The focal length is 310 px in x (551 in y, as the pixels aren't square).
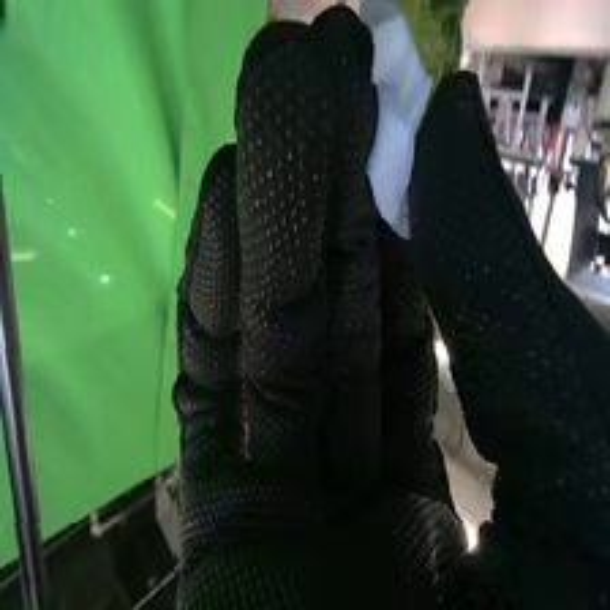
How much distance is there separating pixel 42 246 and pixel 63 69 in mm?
308

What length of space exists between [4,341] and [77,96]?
2.844ft

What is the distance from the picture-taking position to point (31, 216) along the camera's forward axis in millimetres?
901

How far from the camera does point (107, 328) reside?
112.5 centimetres

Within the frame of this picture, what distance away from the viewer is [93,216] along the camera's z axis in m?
1.035

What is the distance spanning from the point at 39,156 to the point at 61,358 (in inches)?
14.46

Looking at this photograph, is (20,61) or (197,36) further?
(197,36)

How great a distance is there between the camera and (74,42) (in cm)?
91.7

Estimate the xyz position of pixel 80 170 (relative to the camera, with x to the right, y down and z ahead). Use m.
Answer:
(-0.735, -0.241, 0.984)

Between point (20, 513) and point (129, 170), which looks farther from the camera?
point (129, 170)

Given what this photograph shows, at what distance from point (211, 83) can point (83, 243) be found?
592 millimetres

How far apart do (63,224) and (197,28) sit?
62.0cm

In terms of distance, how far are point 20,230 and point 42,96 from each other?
22.7cm

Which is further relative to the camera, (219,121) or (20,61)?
(219,121)

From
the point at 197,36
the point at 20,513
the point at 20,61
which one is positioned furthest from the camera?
the point at 197,36

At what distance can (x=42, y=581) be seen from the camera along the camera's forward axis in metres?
0.348

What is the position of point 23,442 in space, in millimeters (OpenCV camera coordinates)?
(-292, 81, 313)

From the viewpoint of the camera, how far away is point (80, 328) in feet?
3.446

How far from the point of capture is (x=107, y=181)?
105.0cm

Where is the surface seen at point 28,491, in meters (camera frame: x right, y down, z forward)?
(-0.296, 0.112, 0.323)

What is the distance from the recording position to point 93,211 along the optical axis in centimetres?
103.3

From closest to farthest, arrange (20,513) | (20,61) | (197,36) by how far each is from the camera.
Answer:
(20,513), (20,61), (197,36)

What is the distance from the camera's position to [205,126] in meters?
1.292
